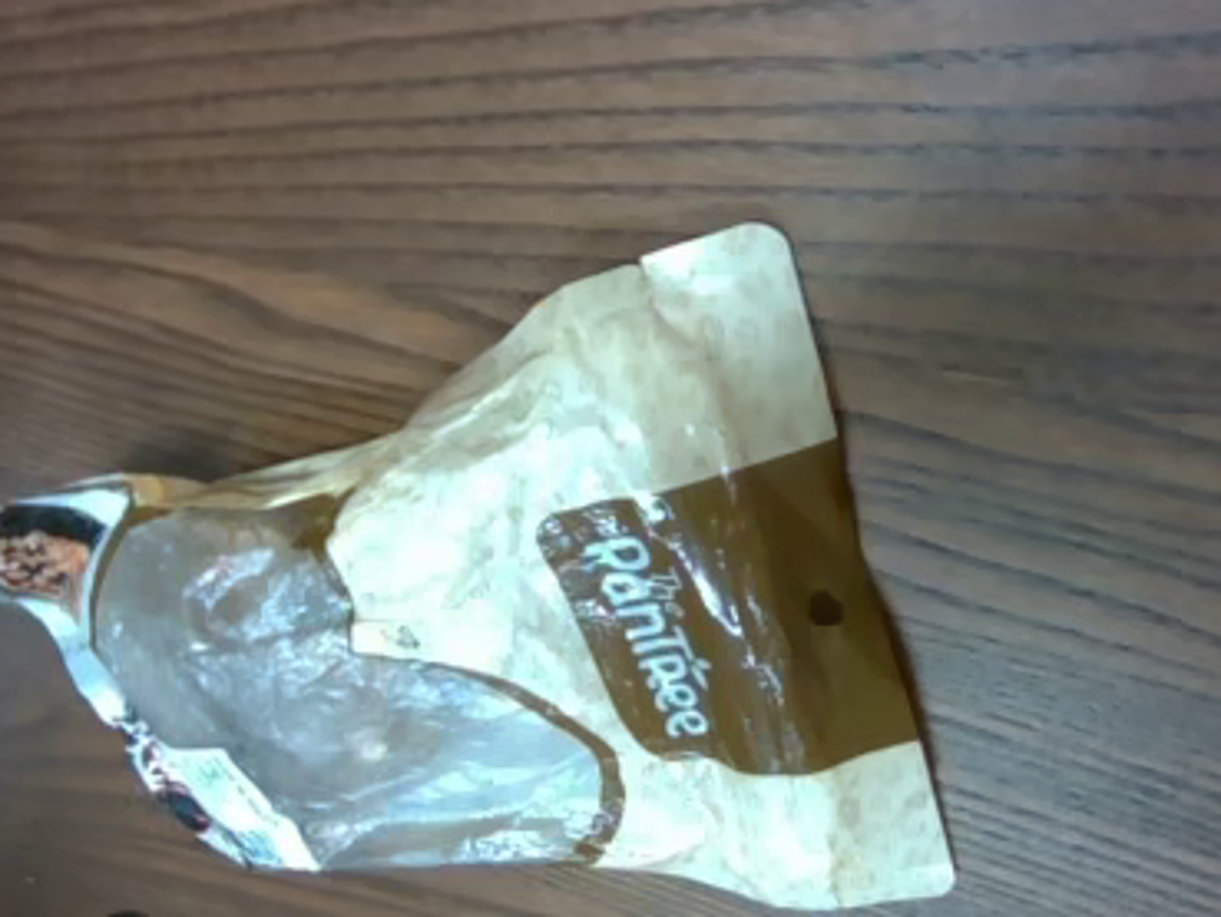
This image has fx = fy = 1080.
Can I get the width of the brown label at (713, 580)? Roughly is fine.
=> approx. 6 cm
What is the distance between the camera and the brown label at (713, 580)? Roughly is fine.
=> approx. 22 cm
